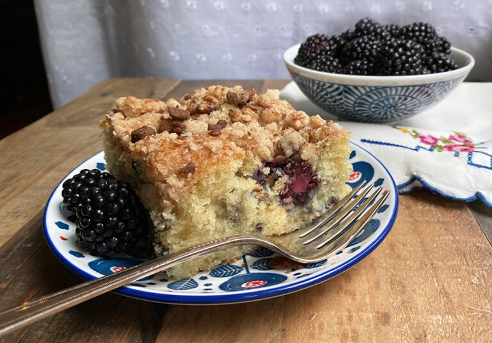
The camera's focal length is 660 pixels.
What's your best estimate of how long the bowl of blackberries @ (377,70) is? 11.1 cm
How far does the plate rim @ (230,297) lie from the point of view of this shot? 24.3 cm
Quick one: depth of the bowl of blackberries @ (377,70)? 39.6 cm
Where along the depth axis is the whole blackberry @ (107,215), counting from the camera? 28.3 cm
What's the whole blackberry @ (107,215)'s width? 3.0 cm
